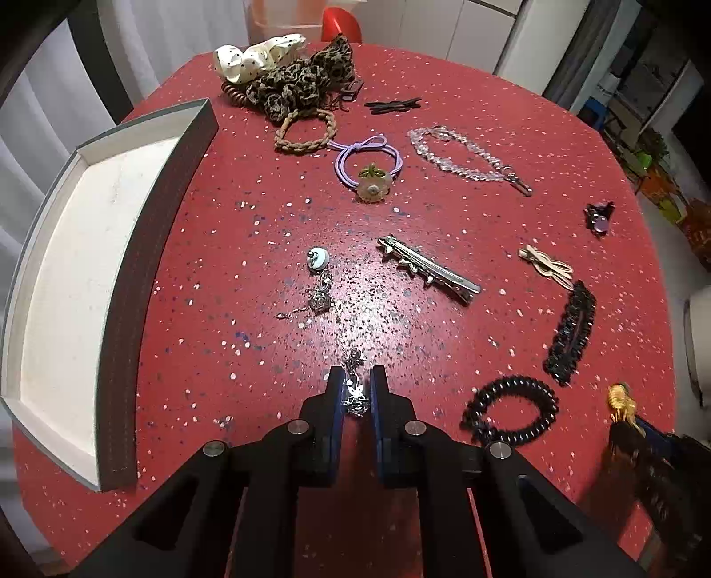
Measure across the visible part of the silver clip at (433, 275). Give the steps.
Actual span ≈ 6.3 cm
Opposite edges: (377, 243), (472, 298)
Span in pixels = √((472 − 377)² + (298 − 243)²) = 110 px
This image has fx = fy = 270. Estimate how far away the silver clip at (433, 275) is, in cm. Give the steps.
Distance = focal length × actual span ÷ span in pixels = 270 × 6.3 ÷ 110 = 15.5 cm
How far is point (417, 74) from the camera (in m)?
0.244
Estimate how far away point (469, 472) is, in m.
0.063
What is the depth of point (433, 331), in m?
0.143
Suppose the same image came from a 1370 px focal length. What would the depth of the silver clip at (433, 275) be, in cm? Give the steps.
Distance = focal length × actual span ÷ span in pixels = 1370 × 6.3 ÷ 110 = 78.5 cm
